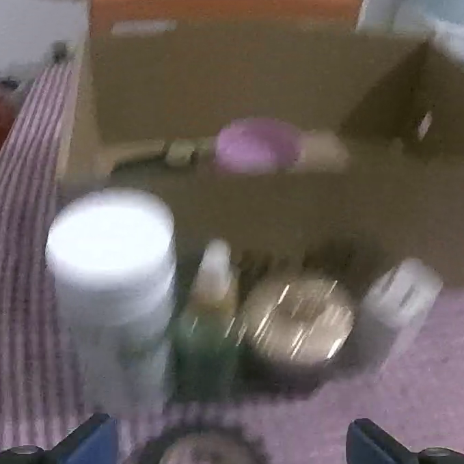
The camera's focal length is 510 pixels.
In the picture, would the tall white-capped container at (111, 273) be moved right or left to get to the open cardboard box at (374, 219)?
Answer: right
With the camera as the reference point, is the pink bowl at (254, 147) farther or closer than the green bottle at (207, 314)?
Answer: farther
Is it left or right that the small white bottle at (394, 301) needs to move in order to be horizontally centred in the image?
Answer: left
The pink bowl at (254, 147) stays where it is. Does the open cardboard box at (374, 219) need to be moved left or right to reach it?
Answer: left
In the picture, would the tall white-capped container at (111, 273) be moved right or left to get to the green bottle at (207, 314)?
Answer: right
For the green bottle at (207, 314), the stationary target, which direction must the round gold-topped tin at (295, 321) be moved horizontally in the image?
Answer: left
The tall white-capped container at (111, 273) is fixed in place. Closer to the camera or farther from it: which way does the pink bowl at (254, 147) have to go to reach it?
Answer: closer
